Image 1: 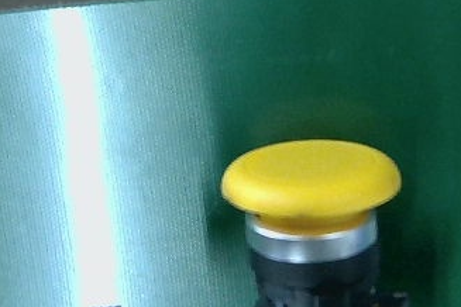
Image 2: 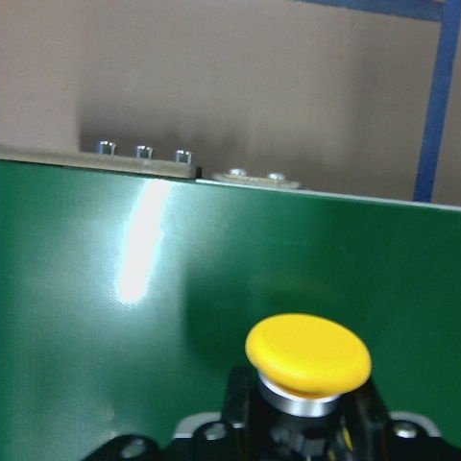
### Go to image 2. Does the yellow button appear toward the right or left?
right

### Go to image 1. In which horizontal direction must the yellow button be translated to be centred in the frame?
left

